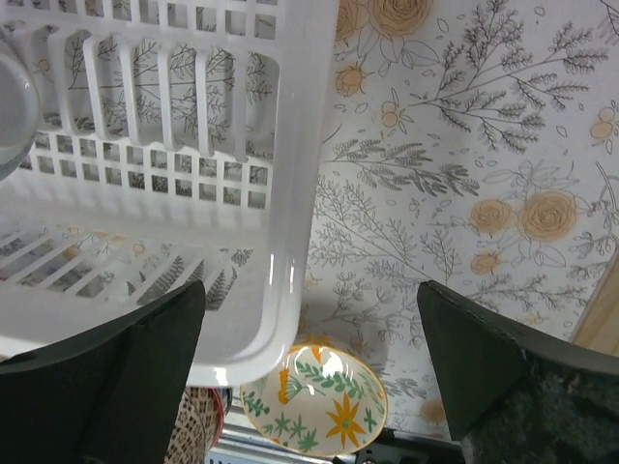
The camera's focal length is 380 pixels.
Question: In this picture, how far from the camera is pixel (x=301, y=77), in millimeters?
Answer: around 128 millimeters

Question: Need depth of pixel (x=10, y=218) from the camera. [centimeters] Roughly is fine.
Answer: around 35 centimeters

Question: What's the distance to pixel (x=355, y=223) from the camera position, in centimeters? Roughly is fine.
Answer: around 30 centimeters

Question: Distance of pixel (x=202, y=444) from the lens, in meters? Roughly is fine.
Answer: around 0.28 meters

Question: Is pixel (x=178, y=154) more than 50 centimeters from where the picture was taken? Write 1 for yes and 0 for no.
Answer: 0

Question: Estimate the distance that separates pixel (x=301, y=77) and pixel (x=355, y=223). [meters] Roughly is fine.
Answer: around 0.18 meters

